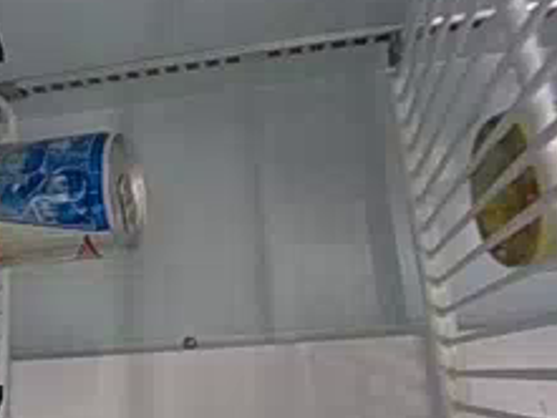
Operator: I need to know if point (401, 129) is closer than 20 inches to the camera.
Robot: Yes
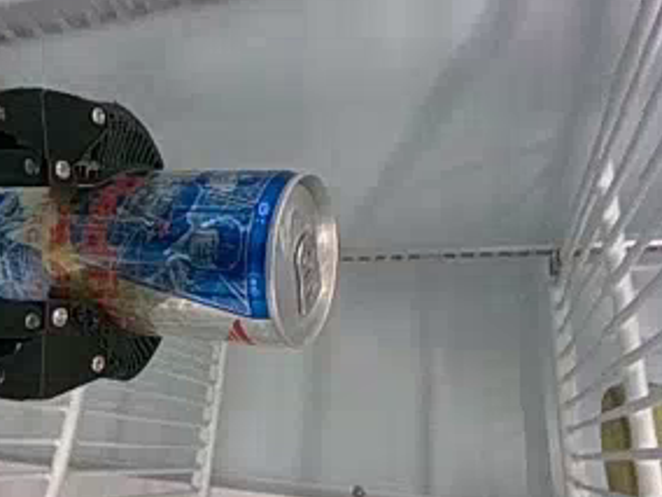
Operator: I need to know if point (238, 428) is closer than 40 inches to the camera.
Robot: Yes
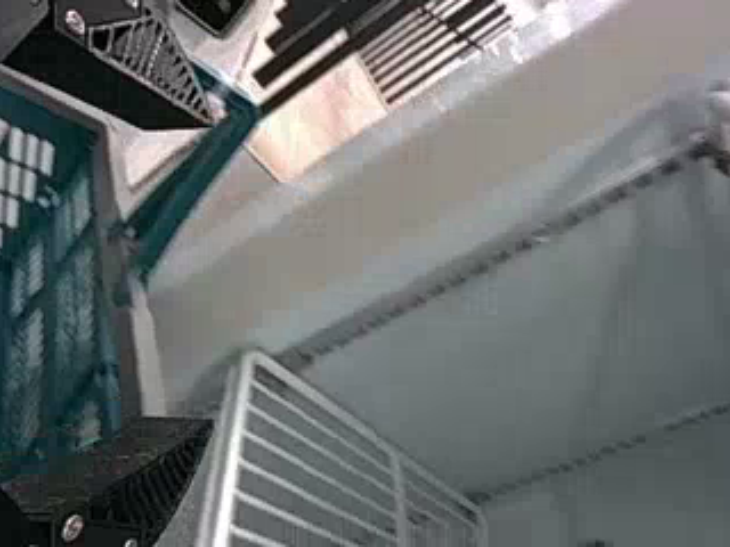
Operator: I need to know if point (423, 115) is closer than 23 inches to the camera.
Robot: Yes
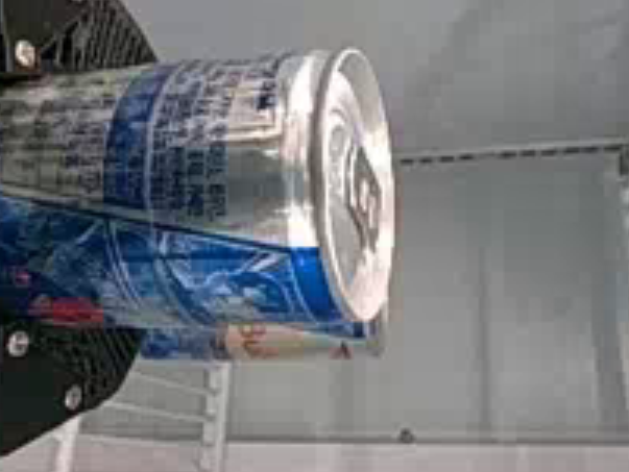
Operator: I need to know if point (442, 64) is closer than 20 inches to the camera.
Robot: Yes
